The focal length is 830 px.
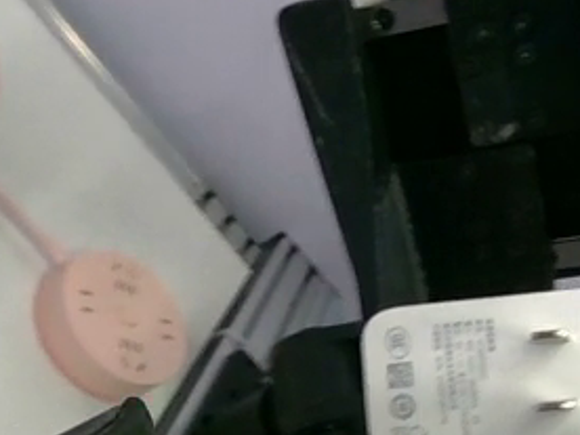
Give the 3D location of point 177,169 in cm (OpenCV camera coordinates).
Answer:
(-9.9, -4.1, 78.7)

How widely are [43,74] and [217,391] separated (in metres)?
0.277

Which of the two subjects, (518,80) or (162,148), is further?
(162,148)

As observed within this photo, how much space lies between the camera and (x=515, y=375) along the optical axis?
153 millimetres

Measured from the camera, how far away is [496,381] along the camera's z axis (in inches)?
6.08

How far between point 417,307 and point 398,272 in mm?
51

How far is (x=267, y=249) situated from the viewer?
32.39 inches

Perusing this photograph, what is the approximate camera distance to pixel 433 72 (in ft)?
0.775

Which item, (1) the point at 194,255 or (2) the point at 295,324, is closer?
(1) the point at 194,255

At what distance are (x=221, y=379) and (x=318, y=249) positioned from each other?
238 mm

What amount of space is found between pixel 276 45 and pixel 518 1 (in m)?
0.552

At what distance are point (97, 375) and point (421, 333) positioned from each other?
0.407 meters

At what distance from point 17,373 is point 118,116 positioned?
0.284 meters

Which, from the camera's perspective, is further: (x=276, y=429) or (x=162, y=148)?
(x=162, y=148)

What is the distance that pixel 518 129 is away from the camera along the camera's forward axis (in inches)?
8.90

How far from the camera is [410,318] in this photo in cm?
16.3

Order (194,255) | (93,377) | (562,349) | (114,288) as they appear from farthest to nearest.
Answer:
(194,255) > (114,288) > (93,377) > (562,349)

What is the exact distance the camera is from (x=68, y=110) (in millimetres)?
685

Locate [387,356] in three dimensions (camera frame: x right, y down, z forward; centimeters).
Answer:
(2.0, 2.8, 16.3)

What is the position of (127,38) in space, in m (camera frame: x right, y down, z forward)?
(-0.141, -0.156, 0.792)

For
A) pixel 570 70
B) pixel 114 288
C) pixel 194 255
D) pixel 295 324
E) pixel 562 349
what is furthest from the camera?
pixel 295 324

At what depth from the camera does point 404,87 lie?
0.241m

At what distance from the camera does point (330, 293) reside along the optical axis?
856mm
